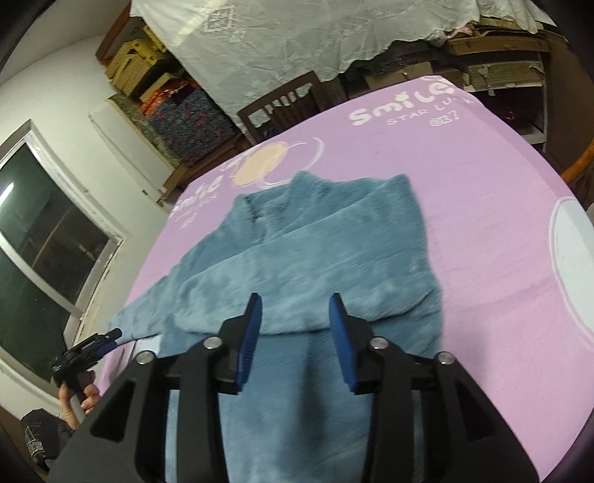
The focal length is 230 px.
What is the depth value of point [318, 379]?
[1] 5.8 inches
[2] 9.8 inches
1
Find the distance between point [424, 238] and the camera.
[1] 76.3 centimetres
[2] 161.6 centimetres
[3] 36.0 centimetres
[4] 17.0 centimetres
4
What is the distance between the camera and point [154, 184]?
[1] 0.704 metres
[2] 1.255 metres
2
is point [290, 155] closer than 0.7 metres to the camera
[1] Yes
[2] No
1
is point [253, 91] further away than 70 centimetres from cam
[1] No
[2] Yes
2
